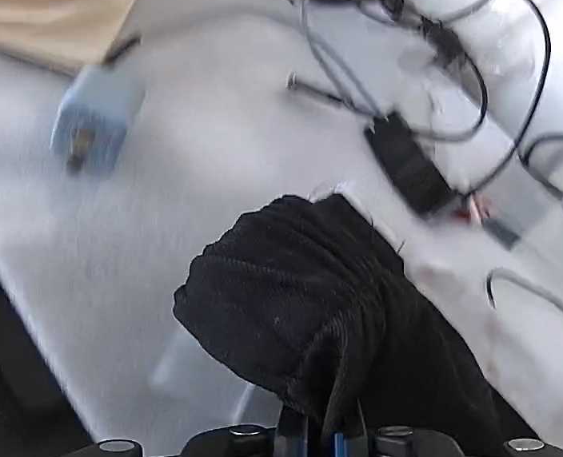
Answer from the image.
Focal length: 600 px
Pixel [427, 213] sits 38.1 centimetres from the camera.
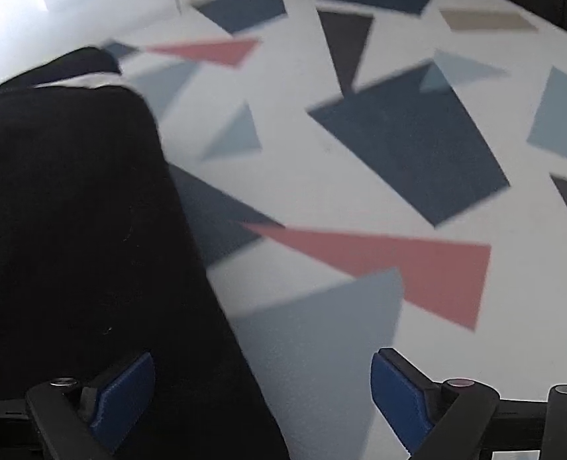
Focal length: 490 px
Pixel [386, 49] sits 40.6 centimetres from the camera.
